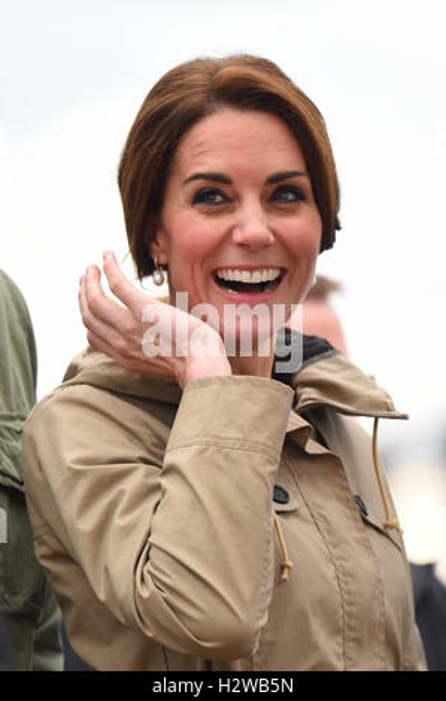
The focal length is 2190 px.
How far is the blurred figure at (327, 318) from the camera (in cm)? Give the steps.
Edges: (329, 277), (336, 348)
True size ~ 25.4 cm
Size in pixels = sqrt((336 - 329)**2 + (348 - 277)**2) = 71 px
Depth = focal length * true size / size in pixels = 2190 * 25.4 / 71 = 783.5 cm
